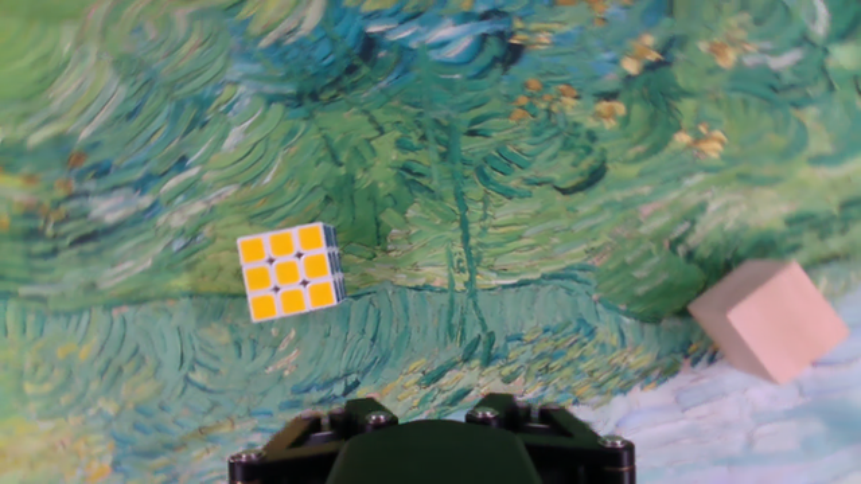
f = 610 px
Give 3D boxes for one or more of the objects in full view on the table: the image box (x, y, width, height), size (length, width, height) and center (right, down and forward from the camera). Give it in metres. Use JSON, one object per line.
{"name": "pink wooden cube", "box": [689, 261, 160, 122], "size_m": [0.067, 0.066, 0.058], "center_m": [0.226, 0.053, 0.419]}

